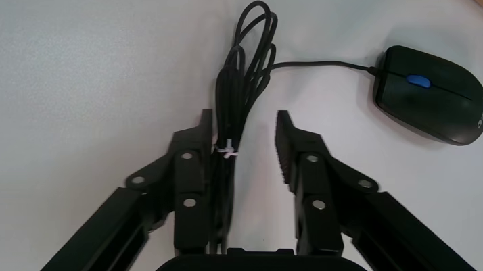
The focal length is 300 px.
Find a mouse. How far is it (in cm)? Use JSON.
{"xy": [432, 94], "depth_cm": 21.7}
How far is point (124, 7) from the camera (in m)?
0.177
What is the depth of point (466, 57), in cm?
25.7
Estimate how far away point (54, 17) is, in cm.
16.6
